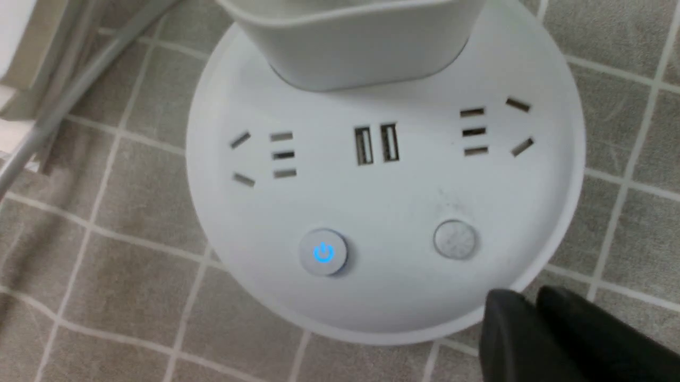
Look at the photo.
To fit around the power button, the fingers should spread 0.015 m.
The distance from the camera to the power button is 0.156 m.
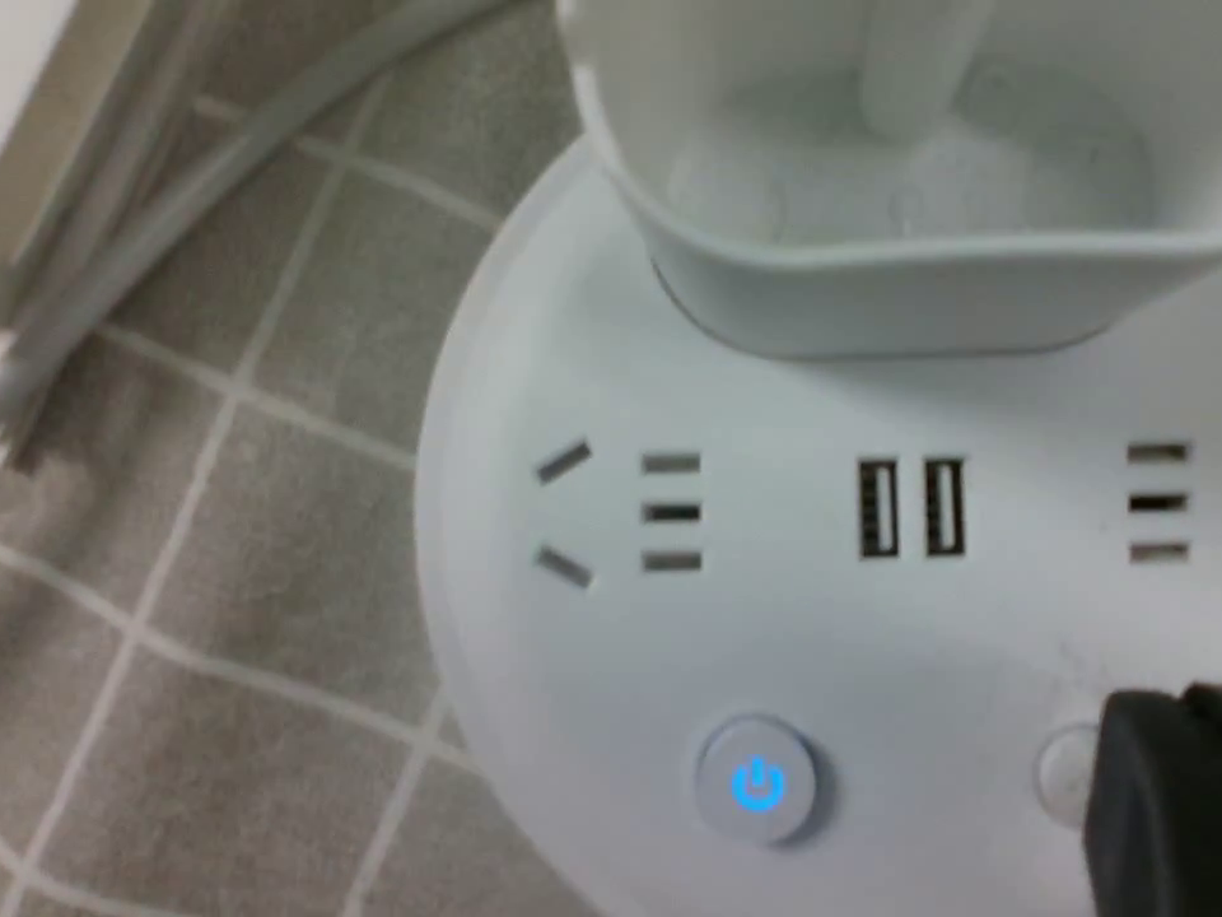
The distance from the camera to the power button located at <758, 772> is 0.146 m.
